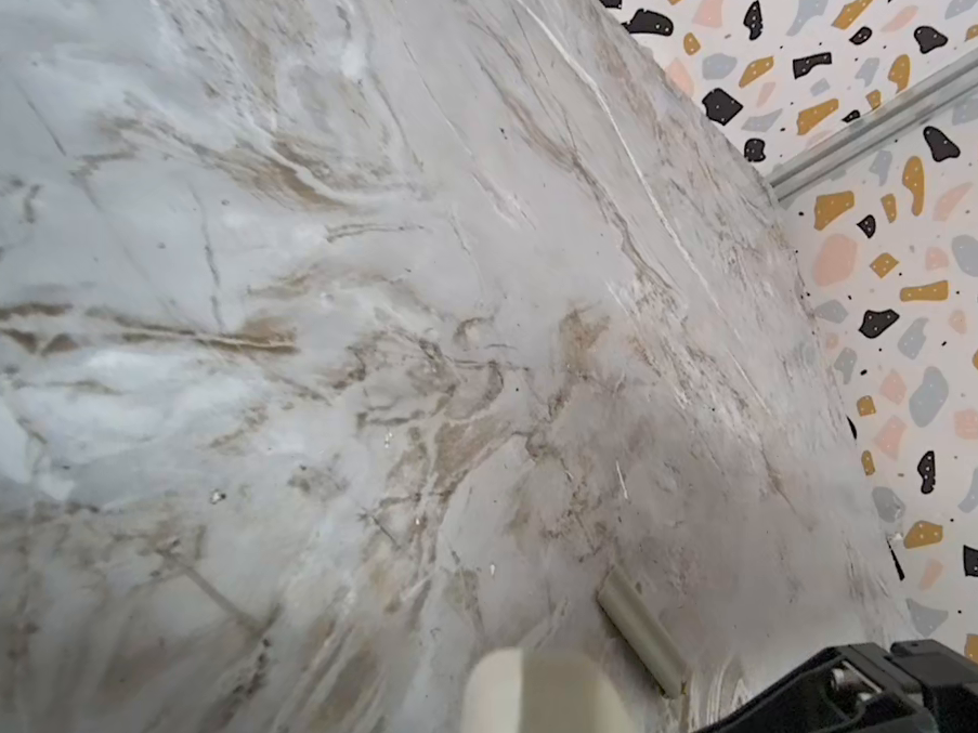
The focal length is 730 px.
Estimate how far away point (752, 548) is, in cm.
45.8
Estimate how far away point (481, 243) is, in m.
0.332
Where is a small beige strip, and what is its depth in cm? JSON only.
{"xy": [640, 644], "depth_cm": 31.3}
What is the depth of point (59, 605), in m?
0.156
